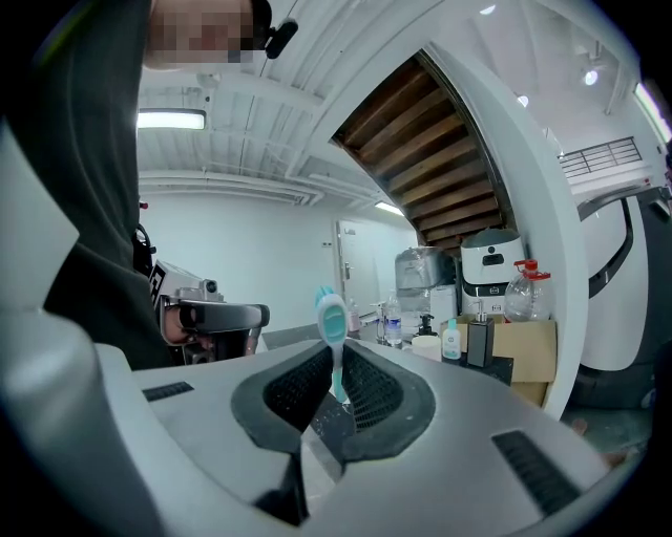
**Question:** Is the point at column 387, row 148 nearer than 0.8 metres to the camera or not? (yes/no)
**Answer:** no

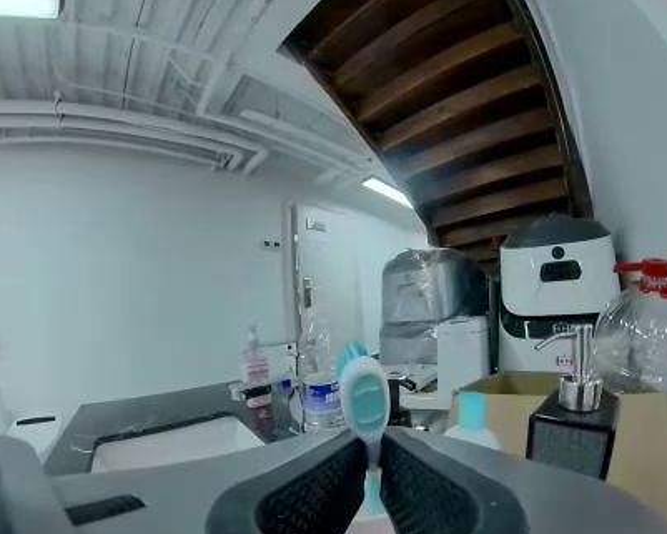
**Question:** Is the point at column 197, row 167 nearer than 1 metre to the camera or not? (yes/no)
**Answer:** no

